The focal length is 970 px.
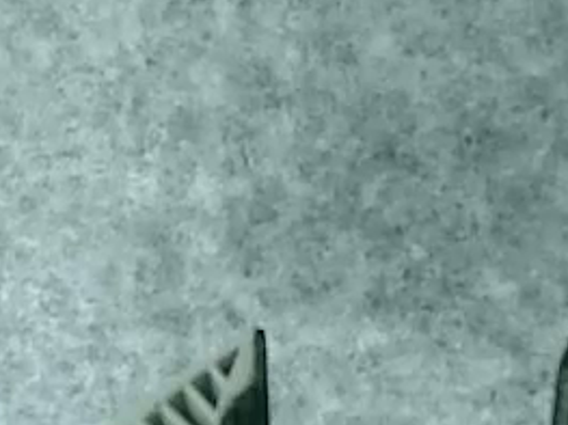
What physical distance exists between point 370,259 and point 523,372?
29 mm

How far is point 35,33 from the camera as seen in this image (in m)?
0.14

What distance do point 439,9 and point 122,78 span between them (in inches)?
1.82

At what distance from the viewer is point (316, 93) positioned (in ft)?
0.46

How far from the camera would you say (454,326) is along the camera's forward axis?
143 millimetres

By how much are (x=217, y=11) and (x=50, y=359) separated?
0.06m

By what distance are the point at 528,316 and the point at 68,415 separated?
72mm

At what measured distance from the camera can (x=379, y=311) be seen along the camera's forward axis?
0.474 feet

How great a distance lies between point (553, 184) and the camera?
0.451 feet

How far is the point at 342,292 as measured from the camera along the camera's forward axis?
14.5cm

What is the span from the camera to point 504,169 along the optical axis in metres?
0.14

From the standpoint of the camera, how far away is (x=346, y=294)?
14.5 centimetres

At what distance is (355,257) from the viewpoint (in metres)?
0.14

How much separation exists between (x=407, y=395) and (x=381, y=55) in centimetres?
5.1

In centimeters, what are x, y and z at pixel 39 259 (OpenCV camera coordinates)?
(-3.6, 0.7, 15.0)

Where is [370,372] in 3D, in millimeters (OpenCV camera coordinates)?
(13, 24, 146)

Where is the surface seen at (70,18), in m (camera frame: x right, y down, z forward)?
(-0.030, -0.027, 0.142)

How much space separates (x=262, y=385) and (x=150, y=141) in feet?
0.14
